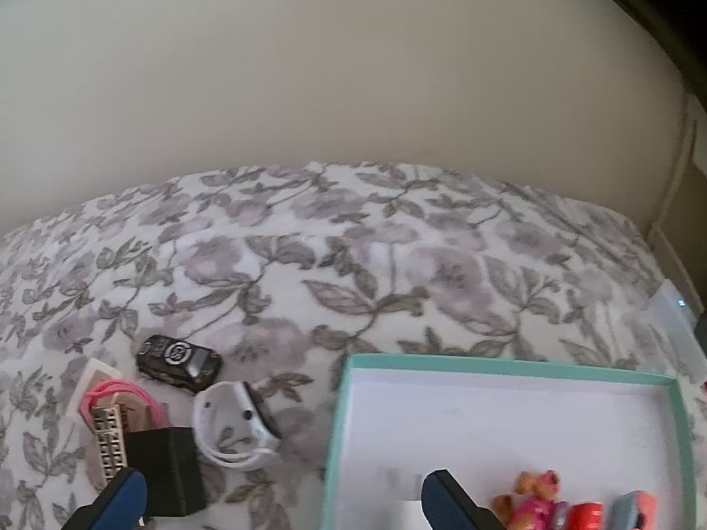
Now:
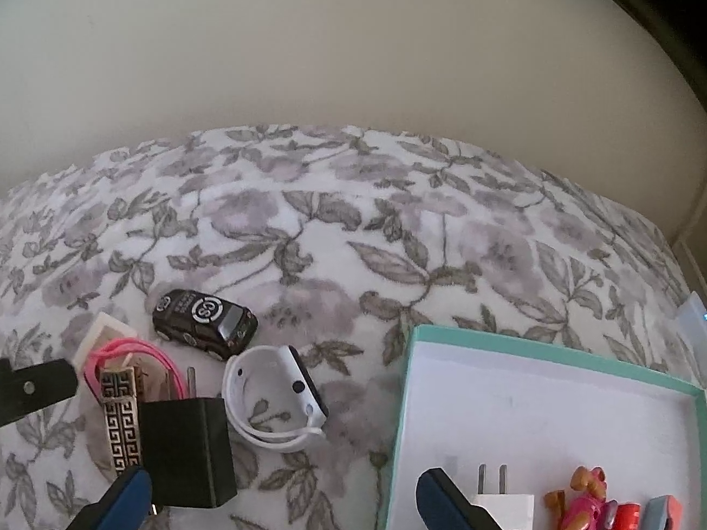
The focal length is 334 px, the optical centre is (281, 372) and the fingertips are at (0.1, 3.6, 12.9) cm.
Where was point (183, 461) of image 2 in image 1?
[159, 479]
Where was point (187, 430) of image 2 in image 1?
[162, 454]
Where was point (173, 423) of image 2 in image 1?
[152, 448]
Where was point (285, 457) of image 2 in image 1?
[247, 475]
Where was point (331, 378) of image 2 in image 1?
[285, 405]
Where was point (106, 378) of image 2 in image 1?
[97, 414]
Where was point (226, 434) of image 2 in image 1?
[195, 457]
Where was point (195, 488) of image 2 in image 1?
[169, 500]
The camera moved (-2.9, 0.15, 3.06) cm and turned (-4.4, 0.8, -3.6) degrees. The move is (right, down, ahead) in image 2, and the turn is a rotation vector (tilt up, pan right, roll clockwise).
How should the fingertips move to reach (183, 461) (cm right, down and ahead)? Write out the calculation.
In image 1: (159, 479)
Lens distortion: too large to triangulate
Depth by eye: about 14.2 cm
Right of the camera: about -4.4 cm
Down from the camera: about 4.0 cm
From the fingertips = (right, down, depth) - fingertips = (-4.4, 4.0, 14.2) - (0.1, 3.6, 12.9) = (-4.5, 0.4, 1.3) cm
Is that point where the fingertips would close? maybe
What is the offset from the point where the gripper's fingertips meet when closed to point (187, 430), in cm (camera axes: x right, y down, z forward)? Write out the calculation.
In image 1: (162, 454)
Lens distortion: too large to triangulate
Depth by eye: about 14.4 cm
Right of the camera: about -4.2 cm
Down from the camera: about 2.6 cm
From the fingertips = (right, down, depth) - fingertips = (-4.2, 2.6, 14.4) - (0.1, 3.6, 12.9) = (-4.3, -1.0, 1.5) cm
Is that point where the fingertips would close? no
